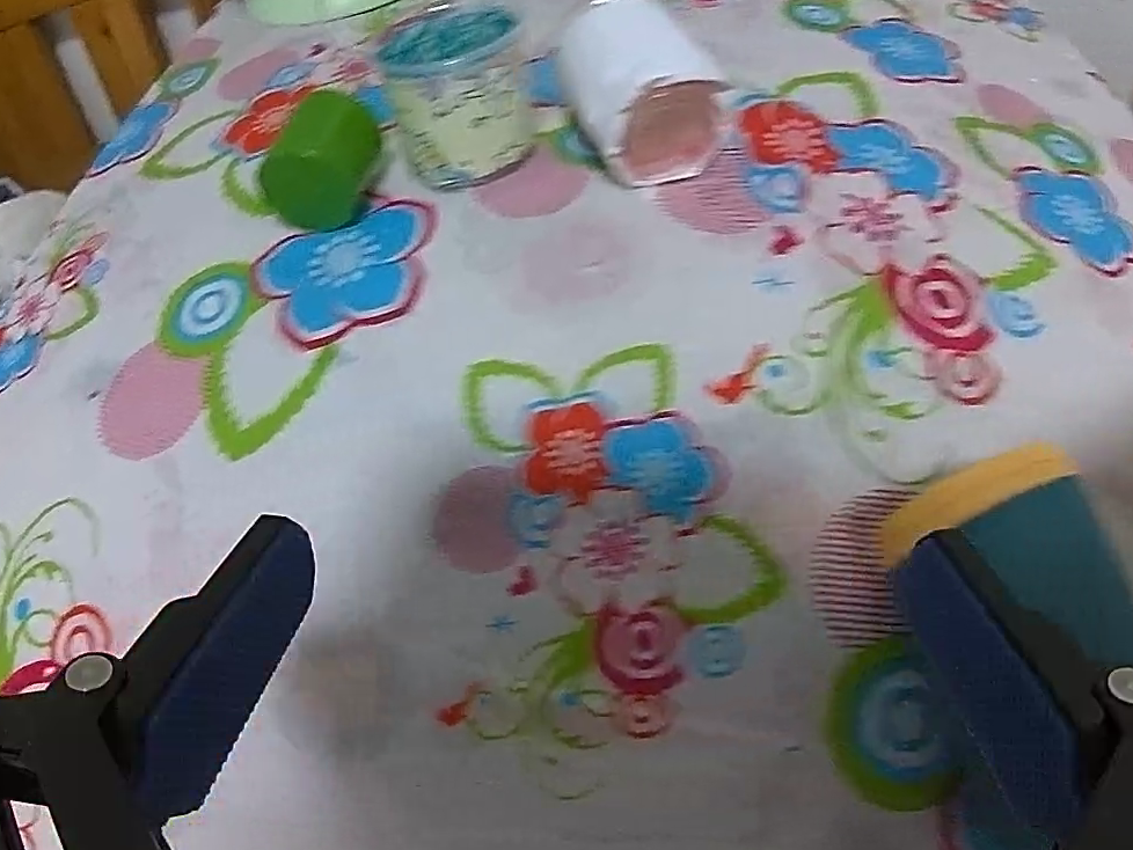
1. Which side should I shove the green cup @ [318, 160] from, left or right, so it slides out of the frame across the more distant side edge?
left
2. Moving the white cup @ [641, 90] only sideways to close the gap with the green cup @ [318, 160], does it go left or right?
left
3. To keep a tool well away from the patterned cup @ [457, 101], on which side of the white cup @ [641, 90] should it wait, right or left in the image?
right
